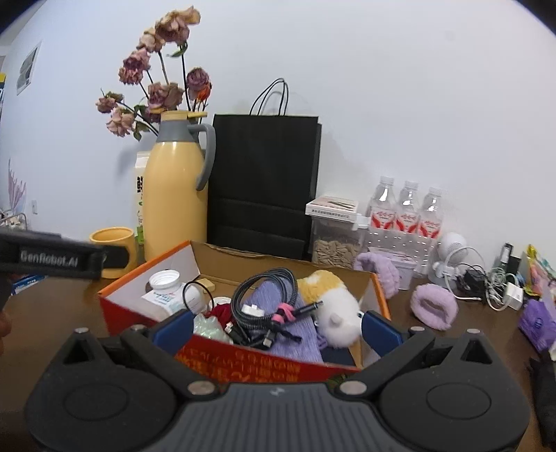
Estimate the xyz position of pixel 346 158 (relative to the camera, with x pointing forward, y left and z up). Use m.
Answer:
(0.576, -0.161, 0.222)

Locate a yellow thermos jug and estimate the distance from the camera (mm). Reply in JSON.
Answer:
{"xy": [175, 195], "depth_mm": 437}

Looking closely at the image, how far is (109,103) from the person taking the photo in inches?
19.66

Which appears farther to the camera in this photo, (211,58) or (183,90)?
(211,58)

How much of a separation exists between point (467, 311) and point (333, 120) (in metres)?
0.527

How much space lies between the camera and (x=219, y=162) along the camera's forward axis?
0.557 metres

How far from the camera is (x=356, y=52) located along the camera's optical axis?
0.477m

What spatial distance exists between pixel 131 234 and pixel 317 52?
1.969 ft

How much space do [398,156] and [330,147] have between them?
6.61 inches

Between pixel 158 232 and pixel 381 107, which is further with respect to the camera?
pixel 381 107

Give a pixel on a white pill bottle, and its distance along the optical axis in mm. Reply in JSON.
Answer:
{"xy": [163, 289], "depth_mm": 290}

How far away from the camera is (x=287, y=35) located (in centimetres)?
50.1

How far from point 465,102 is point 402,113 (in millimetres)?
188

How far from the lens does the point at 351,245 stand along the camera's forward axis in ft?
1.682

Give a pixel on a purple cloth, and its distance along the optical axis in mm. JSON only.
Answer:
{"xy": [295, 330], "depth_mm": 264}

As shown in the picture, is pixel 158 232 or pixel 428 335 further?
pixel 158 232

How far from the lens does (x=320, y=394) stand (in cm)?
5.4

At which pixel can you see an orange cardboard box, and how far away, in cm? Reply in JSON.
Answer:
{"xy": [145, 271], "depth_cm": 32.6}

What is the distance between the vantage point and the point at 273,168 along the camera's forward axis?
0.524 meters

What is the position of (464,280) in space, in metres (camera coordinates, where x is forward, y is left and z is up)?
(0.526, -0.469, -0.075)

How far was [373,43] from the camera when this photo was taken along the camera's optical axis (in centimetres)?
45.6

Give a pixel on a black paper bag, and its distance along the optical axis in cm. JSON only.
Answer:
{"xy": [263, 181], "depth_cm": 53.9}

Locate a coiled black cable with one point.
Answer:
(263,292)
